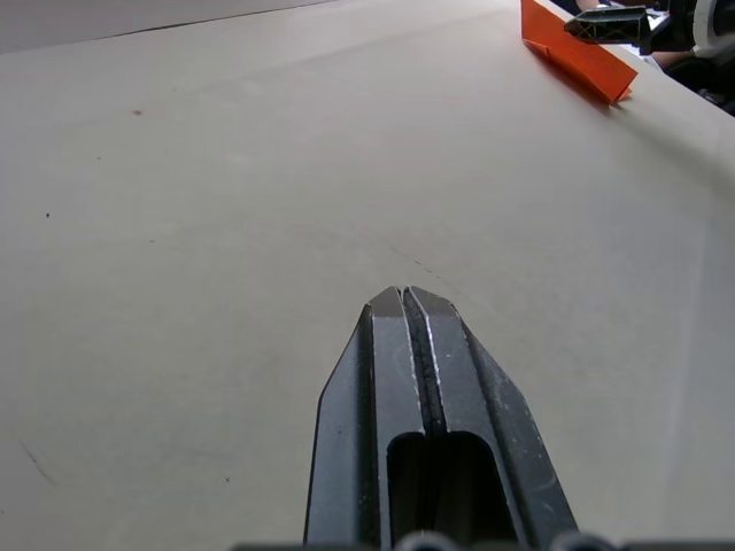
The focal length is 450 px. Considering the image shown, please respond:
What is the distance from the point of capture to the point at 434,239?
0.22 metres

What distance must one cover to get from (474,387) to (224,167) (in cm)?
17.5

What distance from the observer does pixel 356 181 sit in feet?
0.76

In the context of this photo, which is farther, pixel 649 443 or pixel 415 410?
pixel 649 443

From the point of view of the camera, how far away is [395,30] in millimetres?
378

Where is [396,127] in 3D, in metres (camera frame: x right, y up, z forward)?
(0.020, 0.088, 0.278)

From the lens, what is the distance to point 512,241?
9.54 inches

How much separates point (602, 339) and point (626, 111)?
0.33 m

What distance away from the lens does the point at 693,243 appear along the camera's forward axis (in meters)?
0.31

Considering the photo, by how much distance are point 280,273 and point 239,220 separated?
1.23 inches

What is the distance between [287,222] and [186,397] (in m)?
0.09

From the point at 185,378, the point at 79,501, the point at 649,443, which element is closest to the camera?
the point at 79,501

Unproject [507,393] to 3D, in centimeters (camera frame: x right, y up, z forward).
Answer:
(2.2, -1.8, 6.8)

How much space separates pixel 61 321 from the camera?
141 millimetres

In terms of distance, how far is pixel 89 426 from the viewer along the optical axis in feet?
0.41

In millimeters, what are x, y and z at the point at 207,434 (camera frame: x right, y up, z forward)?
(-47, -49, 134)

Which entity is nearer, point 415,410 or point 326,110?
point 415,410

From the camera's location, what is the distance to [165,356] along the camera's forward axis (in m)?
0.14

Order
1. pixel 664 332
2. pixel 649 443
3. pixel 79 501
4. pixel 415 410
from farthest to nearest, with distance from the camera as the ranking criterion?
pixel 664 332 > pixel 649 443 > pixel 79 501 > pixel 415 410

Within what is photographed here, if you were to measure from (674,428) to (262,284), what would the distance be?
0.19 m

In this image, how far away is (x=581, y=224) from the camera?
277mm

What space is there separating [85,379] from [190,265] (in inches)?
2.06

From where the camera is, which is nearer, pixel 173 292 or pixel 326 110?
pixel 173 292
